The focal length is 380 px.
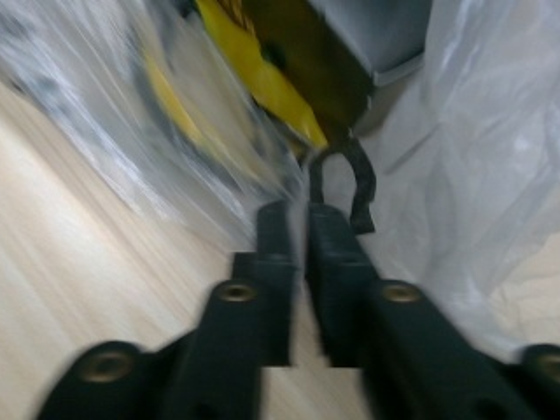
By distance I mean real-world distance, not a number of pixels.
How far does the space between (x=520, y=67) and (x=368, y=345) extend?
0.150 meters

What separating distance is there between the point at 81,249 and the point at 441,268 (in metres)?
0.123

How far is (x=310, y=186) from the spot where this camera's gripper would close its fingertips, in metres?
0.022

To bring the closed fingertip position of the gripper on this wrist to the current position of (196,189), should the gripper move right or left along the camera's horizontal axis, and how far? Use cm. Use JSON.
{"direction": "left", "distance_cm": 3.2}

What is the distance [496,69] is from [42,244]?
0.623ft

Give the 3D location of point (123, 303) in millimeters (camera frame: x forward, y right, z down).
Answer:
(130, -54, 32)

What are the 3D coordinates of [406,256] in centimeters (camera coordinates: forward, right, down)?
(12.7, 4.2, 1.5)

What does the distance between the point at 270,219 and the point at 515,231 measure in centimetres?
9.2

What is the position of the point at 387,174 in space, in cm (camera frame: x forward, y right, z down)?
(13.4, 3.7, -1.3)

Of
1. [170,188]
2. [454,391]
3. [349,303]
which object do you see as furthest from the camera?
[170,188]

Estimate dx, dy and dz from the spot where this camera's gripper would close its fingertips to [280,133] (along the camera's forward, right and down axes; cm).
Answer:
(1.7, -0.4, -3.2)

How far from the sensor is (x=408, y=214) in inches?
5.18

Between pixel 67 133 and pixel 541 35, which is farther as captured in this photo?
pixel 541 35

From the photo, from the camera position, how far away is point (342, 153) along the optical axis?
13.0 cm

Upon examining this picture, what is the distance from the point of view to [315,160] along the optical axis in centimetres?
13.0

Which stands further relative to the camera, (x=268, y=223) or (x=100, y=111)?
(x=100, y=111)

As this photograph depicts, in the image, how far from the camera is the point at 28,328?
0.127 meters

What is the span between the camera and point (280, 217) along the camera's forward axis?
0.314 ft

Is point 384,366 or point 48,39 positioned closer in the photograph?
point 384,366

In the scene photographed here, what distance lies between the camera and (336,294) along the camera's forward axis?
0.076 meters

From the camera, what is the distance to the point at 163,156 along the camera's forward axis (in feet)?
0.419

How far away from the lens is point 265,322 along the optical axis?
64 millimetres

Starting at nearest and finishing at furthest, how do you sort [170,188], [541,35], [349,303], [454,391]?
[454,391] < [349,303] < [170,188] < [541,35]

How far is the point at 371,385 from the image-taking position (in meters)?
0.068

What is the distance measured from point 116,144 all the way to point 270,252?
0.255 feet

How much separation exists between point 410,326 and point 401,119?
97mm

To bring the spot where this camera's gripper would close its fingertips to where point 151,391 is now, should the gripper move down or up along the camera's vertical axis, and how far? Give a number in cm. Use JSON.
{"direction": "down", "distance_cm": 2.0}
